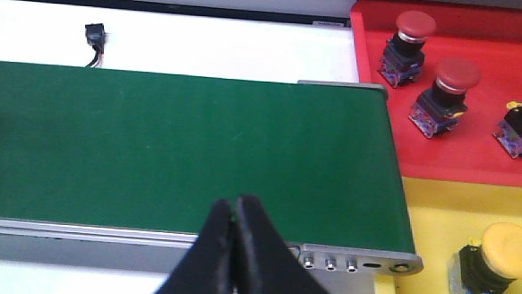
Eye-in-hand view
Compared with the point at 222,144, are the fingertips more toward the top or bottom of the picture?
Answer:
bottom
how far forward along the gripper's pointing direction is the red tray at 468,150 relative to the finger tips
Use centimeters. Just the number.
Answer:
29.1
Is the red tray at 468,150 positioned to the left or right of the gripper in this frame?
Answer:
right
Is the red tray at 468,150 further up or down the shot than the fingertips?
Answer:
up
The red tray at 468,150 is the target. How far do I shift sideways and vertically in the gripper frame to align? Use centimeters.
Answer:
22.1 to the right; 11.3 down
